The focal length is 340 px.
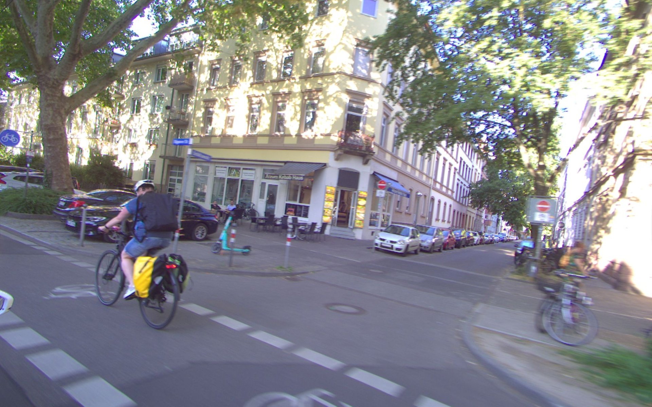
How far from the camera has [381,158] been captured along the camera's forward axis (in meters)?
21.5

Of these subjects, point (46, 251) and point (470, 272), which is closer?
point (46, 251)

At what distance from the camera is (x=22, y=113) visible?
45.7 m

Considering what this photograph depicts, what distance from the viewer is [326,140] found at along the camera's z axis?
1985 cm

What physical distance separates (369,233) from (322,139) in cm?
637

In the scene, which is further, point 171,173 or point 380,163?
point 171,173

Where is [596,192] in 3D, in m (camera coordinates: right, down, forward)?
(17.15, -1.24, 21.38)

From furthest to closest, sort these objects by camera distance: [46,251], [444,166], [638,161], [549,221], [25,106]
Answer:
[25,106]
[444,166]
[638,161]
[549,221]
[46,251]

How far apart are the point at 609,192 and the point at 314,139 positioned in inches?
612

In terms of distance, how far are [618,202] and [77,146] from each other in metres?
46.4

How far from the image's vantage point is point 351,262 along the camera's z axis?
1155 cm

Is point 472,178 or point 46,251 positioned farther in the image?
point 472,178

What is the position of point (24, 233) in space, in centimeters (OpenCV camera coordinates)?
(-841, 57, 930)

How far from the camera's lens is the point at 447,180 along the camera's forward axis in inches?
1519

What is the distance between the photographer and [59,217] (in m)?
11.2

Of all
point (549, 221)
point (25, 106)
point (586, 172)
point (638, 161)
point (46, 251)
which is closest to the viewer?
point (46, 251)

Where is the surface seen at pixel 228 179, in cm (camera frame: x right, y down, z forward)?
(-719, -234, 2425)

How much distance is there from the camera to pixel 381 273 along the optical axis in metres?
10.1

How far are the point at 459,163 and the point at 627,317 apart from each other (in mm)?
36572

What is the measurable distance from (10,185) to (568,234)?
43478 mm

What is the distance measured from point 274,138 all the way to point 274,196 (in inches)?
207

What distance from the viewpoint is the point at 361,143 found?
1920 cm

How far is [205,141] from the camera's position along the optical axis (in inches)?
1010
